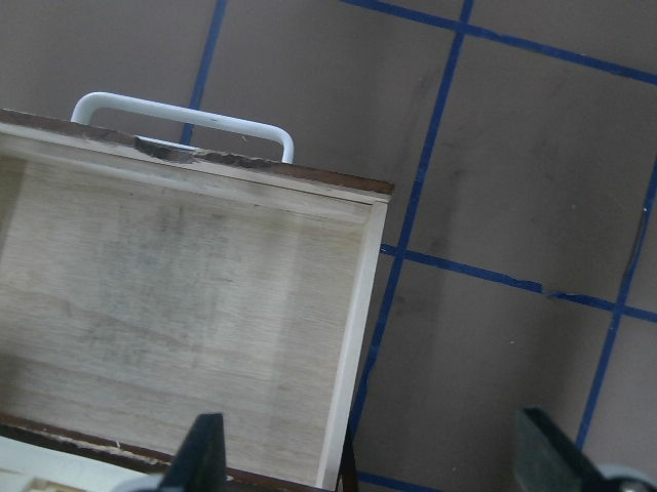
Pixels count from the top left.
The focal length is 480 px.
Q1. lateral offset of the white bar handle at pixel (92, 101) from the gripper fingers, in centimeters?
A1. 18.9 cm left, more or less.

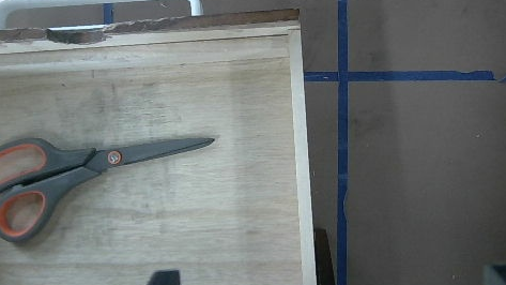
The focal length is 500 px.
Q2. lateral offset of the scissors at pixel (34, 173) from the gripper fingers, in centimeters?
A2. 21.7 cm left, more or less.

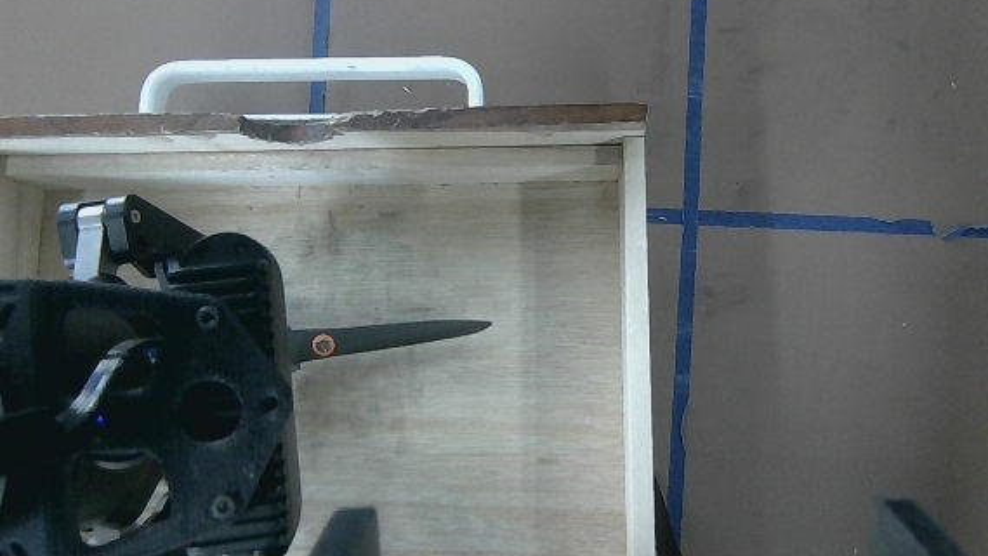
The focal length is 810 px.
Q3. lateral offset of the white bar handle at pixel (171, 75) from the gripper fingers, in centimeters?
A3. 20.0 cm left, more or less.

